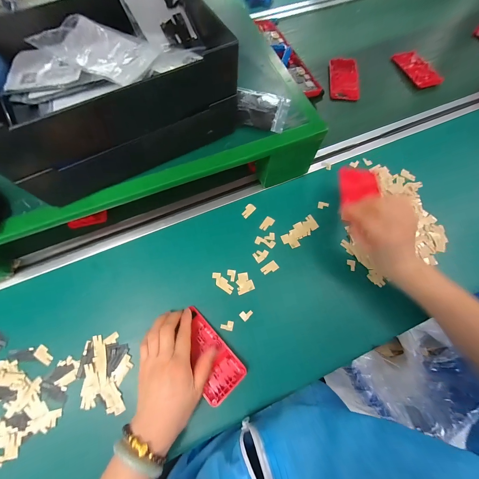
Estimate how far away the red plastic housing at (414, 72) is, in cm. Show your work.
Opposite edges: (401, 52), (433, 87)
Physical size ≈ 11.4 cm
Size in the image = √((433 - 401)² + (87 - 52)²) = 47 px
Focal length ≈ 230 px
Distance from the camera = focal length × physical size / size in the image = 230 × 11.4 / 47 = 55.8 cm
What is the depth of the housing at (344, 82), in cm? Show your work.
Opposite edges: (344, 58), (344, 100)
Physical size ≈ 9.8 cm
Size in the image = 100 - 58 = 42 px
Distance from the camera = focal length × physical size / size in the image = 230 × 9.8 / 42 = 53.7 cm
